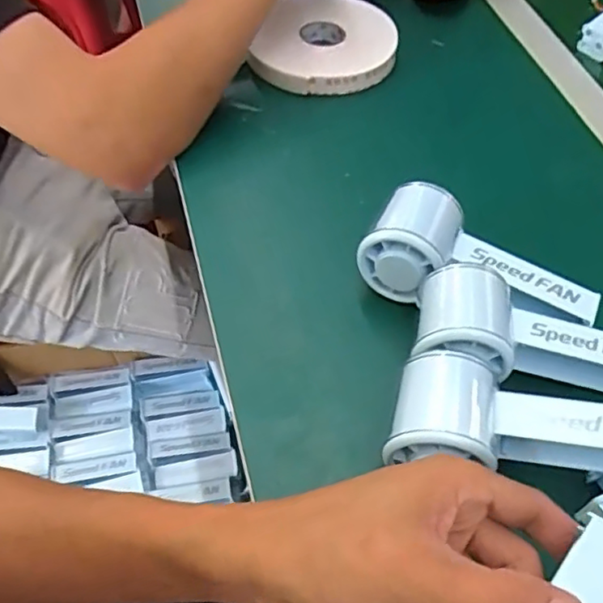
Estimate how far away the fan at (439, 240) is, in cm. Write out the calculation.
Endpoints: (393, 191), (593, 324)
Real span: about 15.4 cm
Span in the image = sqrt((593 - 393)^2 + (324 - 191)^2) = 240 px
Focal length: about 600 px
Distance = focal length * real span / span in the image = 600 * 15.4 / 240 = 38.5 cm
